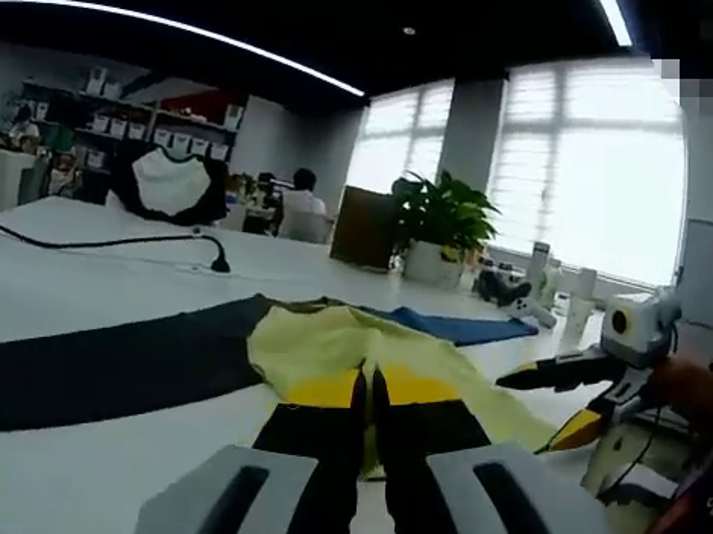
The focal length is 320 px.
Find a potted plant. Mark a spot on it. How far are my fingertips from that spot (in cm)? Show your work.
Where the fingertips would meet: at (367, 351), depth ≈ 12.4 cm
Potted plant: at (442, 217), depth ≈ 97.2 cm
Forward = object depth - fingertip depth = 97.2 - 12.4 = 84.8 cm
Right of the fingertips ≈ 21.5 cm
Down from the fingertips ≈ -8.4 cm
Straight-line distance = sqrt(forward^2 + right^2 + down^2) = sqrt(84.8^2 + 21.5^2 + (-8.4)^2) = 87.9 cm
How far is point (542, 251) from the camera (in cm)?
102.5
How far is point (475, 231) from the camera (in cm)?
98.8
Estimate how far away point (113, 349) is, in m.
0.188
